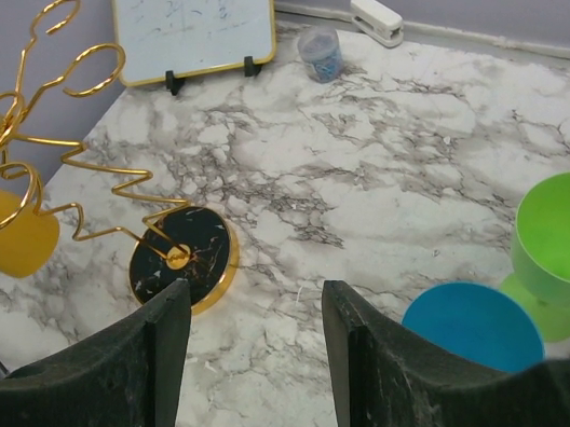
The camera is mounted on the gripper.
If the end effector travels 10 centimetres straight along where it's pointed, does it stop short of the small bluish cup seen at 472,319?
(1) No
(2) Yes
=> (1)
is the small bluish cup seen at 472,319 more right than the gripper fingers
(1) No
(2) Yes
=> (2)
